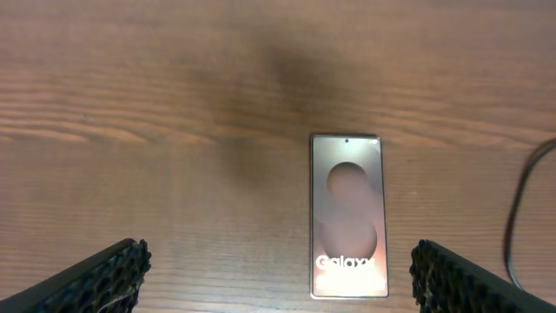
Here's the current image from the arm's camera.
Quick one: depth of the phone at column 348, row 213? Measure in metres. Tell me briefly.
0.286 m or so.
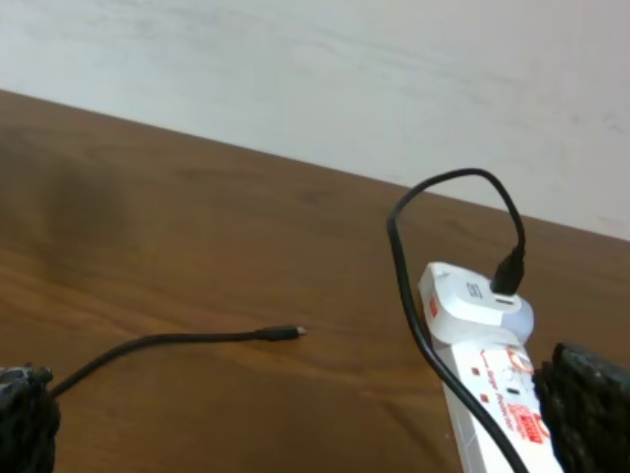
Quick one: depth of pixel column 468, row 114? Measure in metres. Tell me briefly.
0.588 m or so.
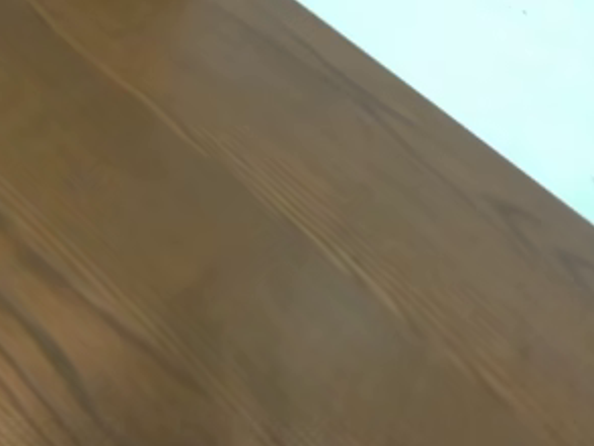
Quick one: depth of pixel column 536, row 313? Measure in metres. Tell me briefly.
0.632 m or so.
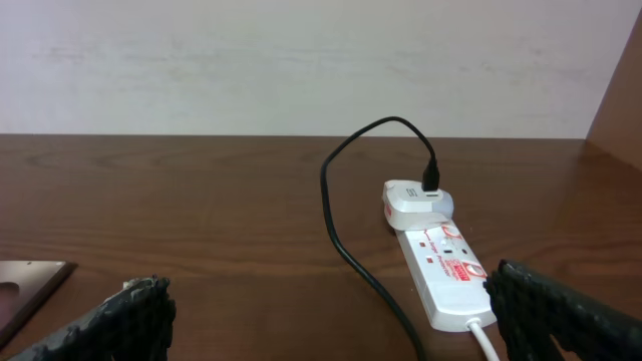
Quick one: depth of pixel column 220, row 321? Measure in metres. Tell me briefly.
0.269 m or so.
